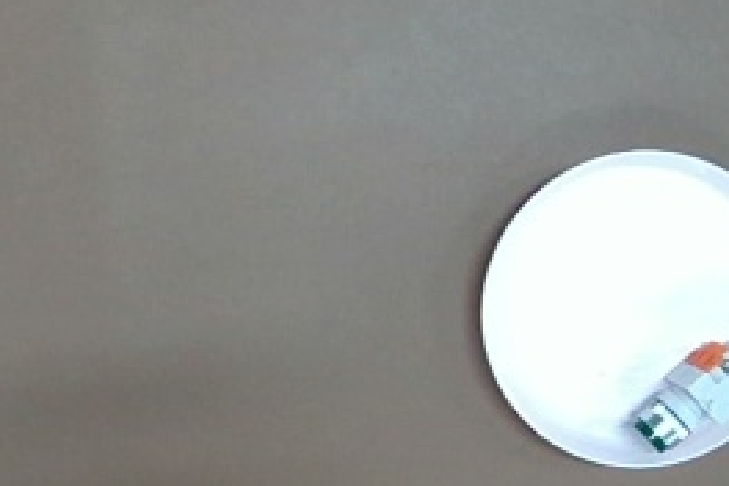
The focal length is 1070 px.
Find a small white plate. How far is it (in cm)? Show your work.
Location: (647, 255)
Edge pixels: (642, 150), (642, 468)
Apparent size = 468 - 150 = 318 px
Actual size: about 18.5 cm
Depth = focal length * actual size / apparent size = 1070 * 18.5 / 318 = 62.2 cm
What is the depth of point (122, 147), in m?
0.635
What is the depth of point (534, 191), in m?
0.628
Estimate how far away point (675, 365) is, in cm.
62.9
